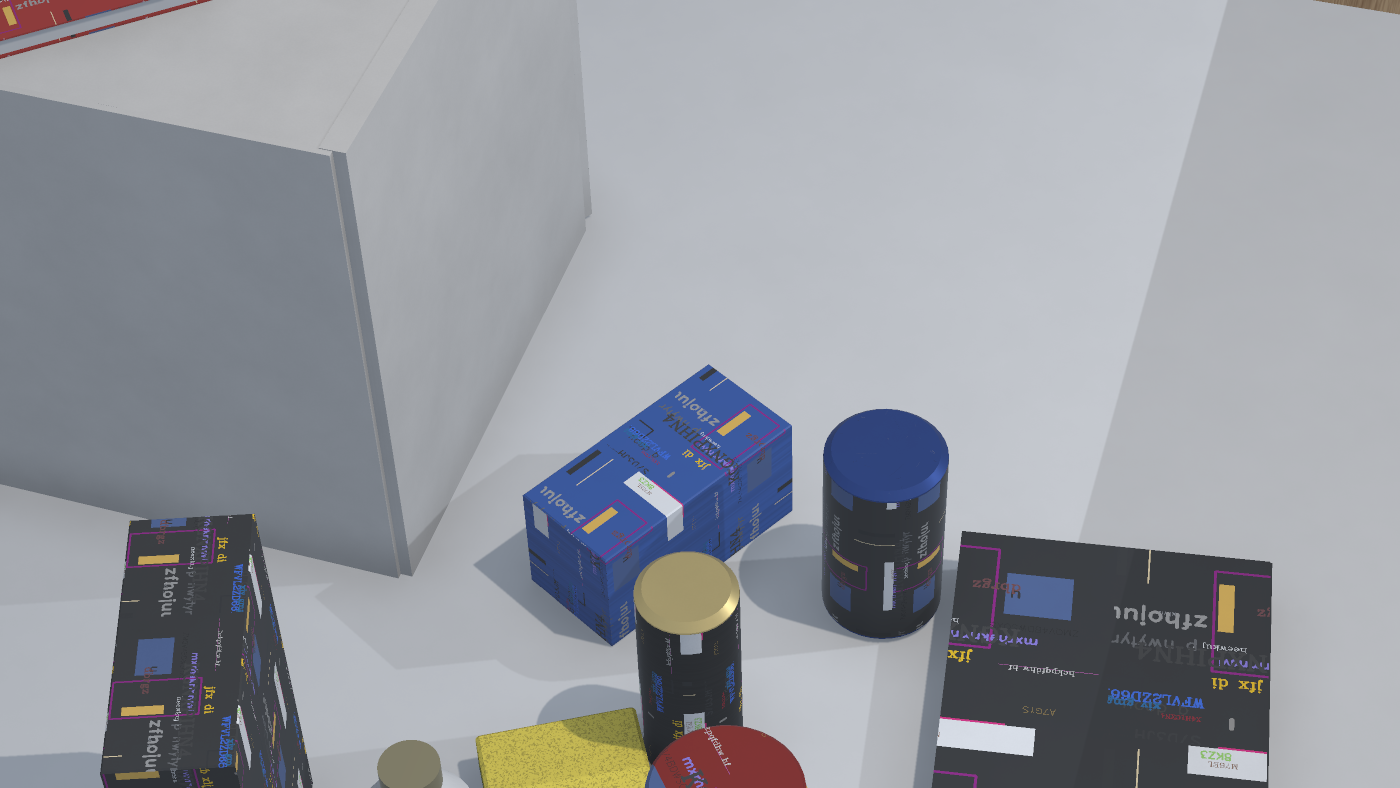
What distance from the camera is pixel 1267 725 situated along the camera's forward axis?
143.9 cm

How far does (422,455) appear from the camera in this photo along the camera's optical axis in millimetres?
1535

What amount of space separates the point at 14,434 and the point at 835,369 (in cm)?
48.1

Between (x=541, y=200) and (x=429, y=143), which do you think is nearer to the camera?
(x=429, y=143)

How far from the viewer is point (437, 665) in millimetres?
1518

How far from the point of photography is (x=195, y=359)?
1476 mm

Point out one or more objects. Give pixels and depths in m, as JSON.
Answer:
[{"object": "can", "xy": [883, 522], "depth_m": 1.447}]

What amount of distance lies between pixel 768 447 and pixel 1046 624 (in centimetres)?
18.0

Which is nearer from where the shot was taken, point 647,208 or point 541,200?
point 541,200

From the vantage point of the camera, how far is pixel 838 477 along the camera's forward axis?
1445mm

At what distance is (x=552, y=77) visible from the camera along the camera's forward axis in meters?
1.621

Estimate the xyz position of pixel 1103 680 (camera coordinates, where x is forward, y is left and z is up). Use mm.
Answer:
(1462, -213, -151)

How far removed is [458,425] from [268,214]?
249 millimetres

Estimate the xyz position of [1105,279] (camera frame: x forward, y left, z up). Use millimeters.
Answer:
(1712, -250, 71)

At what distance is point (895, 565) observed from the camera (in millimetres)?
1473

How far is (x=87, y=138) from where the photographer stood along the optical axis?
1.376 metres

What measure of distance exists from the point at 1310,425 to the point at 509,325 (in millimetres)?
474

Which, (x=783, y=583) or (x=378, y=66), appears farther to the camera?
(x=783, y=583)
